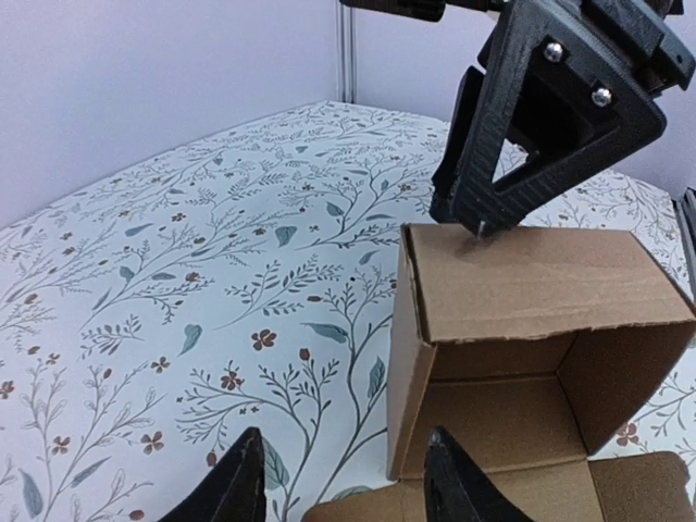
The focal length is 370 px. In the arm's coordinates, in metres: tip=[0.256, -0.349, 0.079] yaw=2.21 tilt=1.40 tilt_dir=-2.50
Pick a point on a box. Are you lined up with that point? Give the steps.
Box: pixel (535, 336)
Going straight down, the gripper lands at: (347, 517)
Gap right in the image ~ 0.053 m
Gap up in the image ~ 0.017 m
Image right, in the arm's axes = (cos(yaw), sin(yaw)) = (cos(2.21), sin(2.21)) = (-0.597, 0.803)
Image up, in the arm's axes = (-sin(yaw), cos(yaw)) = (-0.803, -0.597)
Move = gap right * image right + gap up * image up = 0.053 * (-0.597, 0.803) + 0.017 * (-0.803, -0.597) = (-0.045, 0.032) m
Target = tip + move = (0.256, -0.349) + (-0.045, 0.032) = (0.211, -0.317) m
Length of the move = sqrt((-0.045)**2 + 0.032**2) = 0.055 m
Lined up (within 0.02 m)? 0.055 >= 0.02, so no
